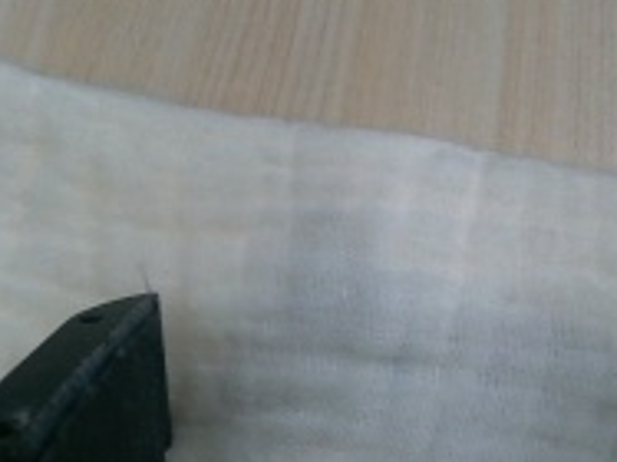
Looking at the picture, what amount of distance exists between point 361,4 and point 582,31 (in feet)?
0.14

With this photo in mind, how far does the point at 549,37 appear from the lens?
0.447ft

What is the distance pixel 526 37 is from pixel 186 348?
8.8 cm

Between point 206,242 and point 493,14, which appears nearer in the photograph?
point 206,242

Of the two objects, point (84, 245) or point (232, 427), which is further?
point (84, 245)

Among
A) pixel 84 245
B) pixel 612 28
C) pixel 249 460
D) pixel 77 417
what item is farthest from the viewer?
pixel 612 28

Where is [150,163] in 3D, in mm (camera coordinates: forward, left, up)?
(123, 26, 11)

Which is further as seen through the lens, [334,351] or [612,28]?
[612,28]

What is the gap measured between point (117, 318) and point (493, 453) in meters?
0.06

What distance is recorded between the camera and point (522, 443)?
100mm

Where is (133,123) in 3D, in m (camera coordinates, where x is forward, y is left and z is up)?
(0.125, 0.029, 0.018)

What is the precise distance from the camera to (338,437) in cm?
10.3

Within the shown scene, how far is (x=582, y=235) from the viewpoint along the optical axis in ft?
0.37

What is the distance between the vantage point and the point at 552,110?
12.9 centimetres

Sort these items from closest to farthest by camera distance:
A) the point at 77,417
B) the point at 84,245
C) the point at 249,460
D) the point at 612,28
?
the point at 77,417
the point at 249,460
the point at 84,245
the point at 612,28

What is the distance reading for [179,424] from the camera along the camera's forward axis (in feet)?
0.30

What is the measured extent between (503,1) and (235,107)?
56 millimetres

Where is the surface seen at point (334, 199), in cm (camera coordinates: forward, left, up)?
(11.5, -0.4, 0.5)

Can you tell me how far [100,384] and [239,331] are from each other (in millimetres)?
33

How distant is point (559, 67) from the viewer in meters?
0.13

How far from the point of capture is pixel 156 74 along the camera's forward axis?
0.14 meters

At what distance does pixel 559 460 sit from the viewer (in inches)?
3.90
